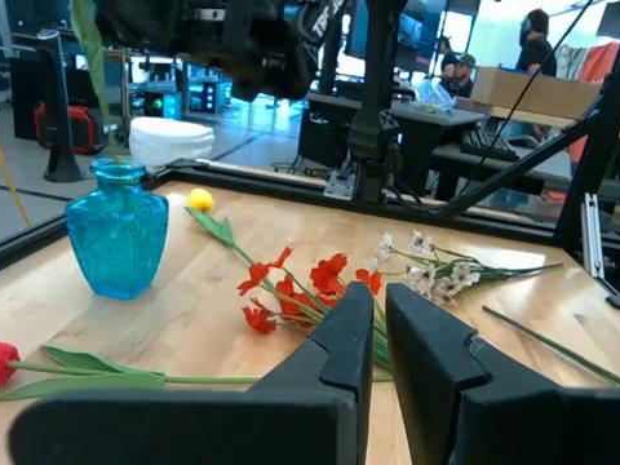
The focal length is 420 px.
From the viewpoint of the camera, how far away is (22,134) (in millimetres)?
4385

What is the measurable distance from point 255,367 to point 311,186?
1.670ft

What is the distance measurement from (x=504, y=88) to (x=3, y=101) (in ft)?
18.313

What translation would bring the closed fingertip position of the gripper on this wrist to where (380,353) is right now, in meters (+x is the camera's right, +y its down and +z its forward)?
(0.046, 0.089, 0.267)

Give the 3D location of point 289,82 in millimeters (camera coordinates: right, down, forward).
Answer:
(-23, -177, 496)

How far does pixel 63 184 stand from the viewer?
137.78 inches

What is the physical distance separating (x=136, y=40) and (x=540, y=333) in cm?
50.1

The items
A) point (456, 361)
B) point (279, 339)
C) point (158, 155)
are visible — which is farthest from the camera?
point (158, 155)

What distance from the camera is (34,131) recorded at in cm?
432.4

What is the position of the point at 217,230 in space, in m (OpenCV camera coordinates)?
(-0.122, -0.003, 0.569)

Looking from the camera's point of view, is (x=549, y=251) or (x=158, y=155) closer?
(x=549, y=251)

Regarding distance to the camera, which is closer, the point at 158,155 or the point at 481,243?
the point at 481,243

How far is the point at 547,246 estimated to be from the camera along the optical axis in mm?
744

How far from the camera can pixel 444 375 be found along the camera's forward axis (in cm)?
6.1

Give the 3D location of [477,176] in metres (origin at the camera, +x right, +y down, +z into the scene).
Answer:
(0.504, -0.169, 1.225)

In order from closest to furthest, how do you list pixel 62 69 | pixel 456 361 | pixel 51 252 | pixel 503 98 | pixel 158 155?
pixel 456 361, pixel 51 252, pixel 503 98, pixel 158 155, pixel 62 69

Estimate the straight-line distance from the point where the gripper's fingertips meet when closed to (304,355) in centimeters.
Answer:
4.4

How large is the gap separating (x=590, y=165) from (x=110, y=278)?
74.6 centimetres

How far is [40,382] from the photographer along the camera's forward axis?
11.82 inches

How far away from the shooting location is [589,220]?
0.690m

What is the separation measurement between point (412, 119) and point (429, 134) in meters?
0.069

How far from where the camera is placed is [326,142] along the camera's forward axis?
137.9 cm

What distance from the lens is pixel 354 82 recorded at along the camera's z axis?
1353 mm

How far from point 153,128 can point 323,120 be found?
1735 millimetres

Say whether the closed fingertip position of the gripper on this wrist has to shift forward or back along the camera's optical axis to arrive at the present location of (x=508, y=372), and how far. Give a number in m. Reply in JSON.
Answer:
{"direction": "back", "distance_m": 0.049}

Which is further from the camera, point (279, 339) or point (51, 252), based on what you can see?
point (51, 252)

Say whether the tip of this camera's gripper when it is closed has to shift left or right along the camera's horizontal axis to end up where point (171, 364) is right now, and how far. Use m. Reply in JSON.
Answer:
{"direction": "left", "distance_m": 0.128}
